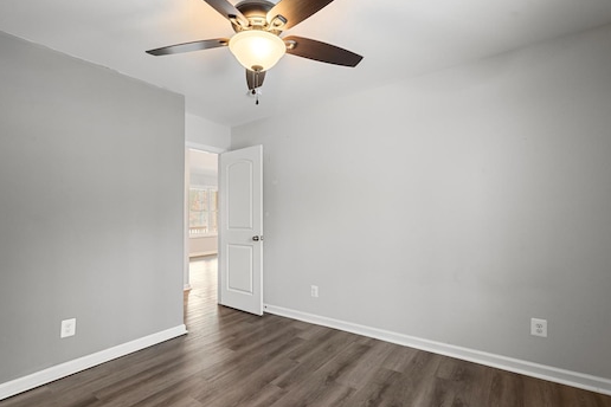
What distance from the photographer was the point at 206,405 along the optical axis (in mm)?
1877

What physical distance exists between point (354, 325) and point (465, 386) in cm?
116

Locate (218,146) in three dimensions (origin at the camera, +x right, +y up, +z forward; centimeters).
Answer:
(-121, 78, 413)

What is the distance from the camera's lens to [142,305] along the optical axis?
9.04 feet

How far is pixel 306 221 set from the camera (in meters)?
3.56

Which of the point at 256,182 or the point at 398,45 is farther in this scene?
the point at 256,182

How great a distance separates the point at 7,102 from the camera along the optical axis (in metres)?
2.06

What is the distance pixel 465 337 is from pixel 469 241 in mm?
812

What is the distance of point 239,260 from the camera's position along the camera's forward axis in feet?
12.8

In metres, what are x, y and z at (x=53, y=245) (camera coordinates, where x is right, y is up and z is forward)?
(-1.94, -0.33, 2.21)

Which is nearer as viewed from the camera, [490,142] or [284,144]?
[490,142]

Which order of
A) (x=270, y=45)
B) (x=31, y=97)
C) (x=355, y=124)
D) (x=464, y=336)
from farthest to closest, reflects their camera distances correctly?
1. (x=355, y=124)
2. (x=464, y=336)
3. (x=31, y=97)
4. (x=270, y=45)

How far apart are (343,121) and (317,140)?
1.20ft

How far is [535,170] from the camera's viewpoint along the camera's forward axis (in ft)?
7.81

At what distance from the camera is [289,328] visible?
3251 millimetres

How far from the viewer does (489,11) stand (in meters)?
2.04

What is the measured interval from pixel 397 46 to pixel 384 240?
5.52ft

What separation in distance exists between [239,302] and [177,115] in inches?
93.8

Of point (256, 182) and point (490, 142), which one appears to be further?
point (256, 182)

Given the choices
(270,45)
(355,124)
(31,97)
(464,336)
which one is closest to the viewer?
(270,45)

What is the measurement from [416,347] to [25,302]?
3.19 meters

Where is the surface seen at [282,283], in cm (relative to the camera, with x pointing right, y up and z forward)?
(-30, -101, 372)

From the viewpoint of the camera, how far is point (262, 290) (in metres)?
3.69
